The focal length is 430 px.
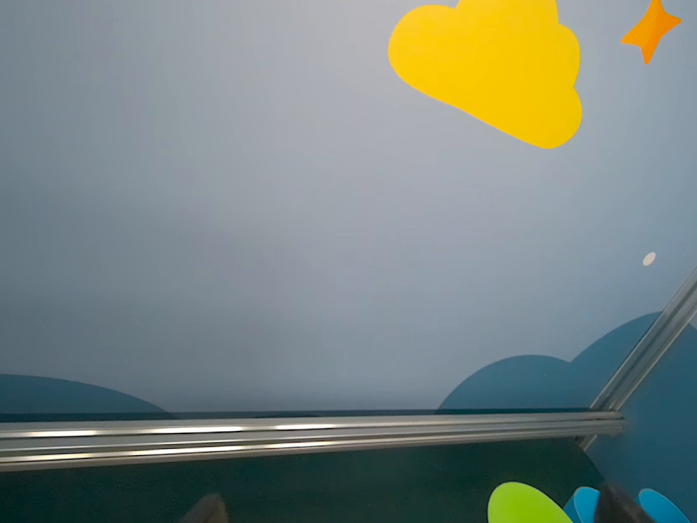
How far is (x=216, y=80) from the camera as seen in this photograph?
1.165ft

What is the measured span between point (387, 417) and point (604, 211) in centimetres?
41.6

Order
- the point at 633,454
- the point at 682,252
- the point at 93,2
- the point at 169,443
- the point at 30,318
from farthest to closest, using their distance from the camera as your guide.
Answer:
the point at 633,454
the point at 682,252
the point at 169,443
the point at 30,318
the point at 93,2

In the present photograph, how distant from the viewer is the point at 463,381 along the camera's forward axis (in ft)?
2.216

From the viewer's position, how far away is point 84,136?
0.354 metres

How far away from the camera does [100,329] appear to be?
445 mm

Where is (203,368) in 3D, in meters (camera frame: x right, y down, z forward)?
(-0.155, 0.112, 0.505)

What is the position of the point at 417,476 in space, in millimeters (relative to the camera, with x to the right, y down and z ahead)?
(111, 310, 649)

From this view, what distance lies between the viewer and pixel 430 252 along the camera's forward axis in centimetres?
51.1

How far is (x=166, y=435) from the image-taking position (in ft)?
1.630

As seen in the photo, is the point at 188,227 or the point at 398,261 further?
the point at 398,261

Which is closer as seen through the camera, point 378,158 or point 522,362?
point 378,158

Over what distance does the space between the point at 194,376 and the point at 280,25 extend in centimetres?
35.2

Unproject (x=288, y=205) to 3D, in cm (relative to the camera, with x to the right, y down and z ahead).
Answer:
(-5.5, -4.9, 42.8)

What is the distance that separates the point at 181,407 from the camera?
1.724ft

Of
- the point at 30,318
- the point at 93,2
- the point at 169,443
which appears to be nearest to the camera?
the point at 93,2

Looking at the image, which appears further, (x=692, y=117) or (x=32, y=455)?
(x=692, y=117)

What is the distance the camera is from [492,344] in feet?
2.118

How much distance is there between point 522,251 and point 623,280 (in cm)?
25.0

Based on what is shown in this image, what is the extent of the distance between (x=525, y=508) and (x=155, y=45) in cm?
39.8

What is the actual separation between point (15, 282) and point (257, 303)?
19.7cm

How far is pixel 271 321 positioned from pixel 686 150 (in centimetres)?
59.6

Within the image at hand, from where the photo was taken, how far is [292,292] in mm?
485
